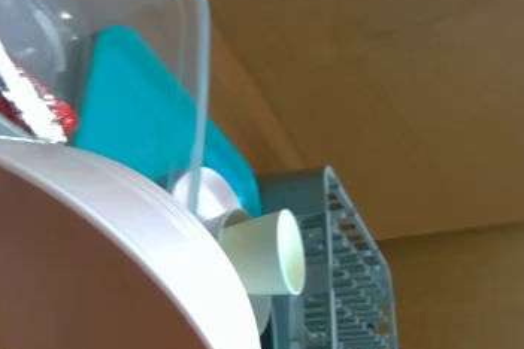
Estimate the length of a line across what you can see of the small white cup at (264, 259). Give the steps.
Actual size: about 6.6 cm
Edges: (255, 219), (272, 293)
Size in the image = sqrt((272 - 255)^2 + (293 - 219)^2) = 76 px
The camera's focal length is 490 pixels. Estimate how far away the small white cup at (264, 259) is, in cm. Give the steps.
Distance = focal length * actual size / size in the image = 490 * 6.6 / 76 = 42.6 cm
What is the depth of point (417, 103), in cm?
73.2
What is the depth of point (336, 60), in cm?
65.6
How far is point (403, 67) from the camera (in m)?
0.665
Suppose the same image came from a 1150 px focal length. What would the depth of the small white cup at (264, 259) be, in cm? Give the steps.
Distance = focal length * actual size / size in the image = 1150 * 6.6 / 76 = 99.9 cm
